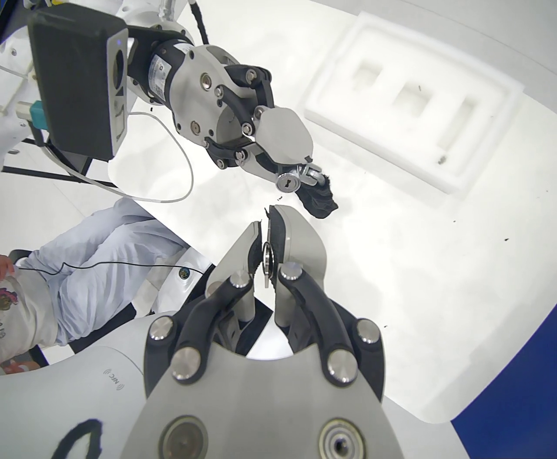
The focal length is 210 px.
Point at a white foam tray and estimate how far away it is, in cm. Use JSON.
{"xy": [409, 98], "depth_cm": 34.4}
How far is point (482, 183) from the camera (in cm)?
34.2
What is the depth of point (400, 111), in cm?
34.7
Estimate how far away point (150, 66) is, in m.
0.16
